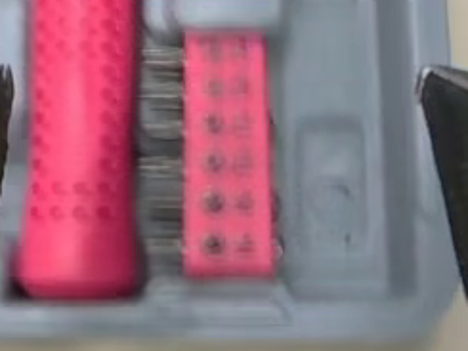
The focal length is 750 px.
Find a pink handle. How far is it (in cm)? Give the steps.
Pixel: (77, 254)
Edge pixels: (33, 51), (134, 51)
Span in the image = 134 - 33 = 101 px
True span ~ 2.0 cm
Distance = focal length * true span / span in the image = 750 * 2.0 / 101 = 14.9 cm
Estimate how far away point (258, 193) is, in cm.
14.5
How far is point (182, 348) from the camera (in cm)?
15.3
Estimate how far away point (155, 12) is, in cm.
15.3
